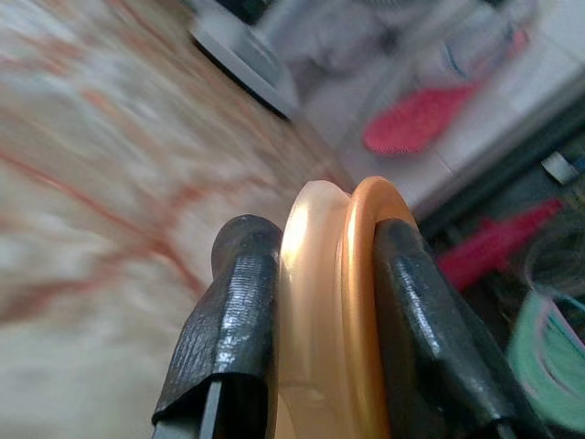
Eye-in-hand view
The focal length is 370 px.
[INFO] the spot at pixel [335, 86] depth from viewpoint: 95.5 cm
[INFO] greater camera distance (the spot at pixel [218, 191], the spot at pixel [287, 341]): the spot at pixel [218, 191]
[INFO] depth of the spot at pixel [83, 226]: 24.4 cm
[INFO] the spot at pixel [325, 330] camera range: 7.3 cm
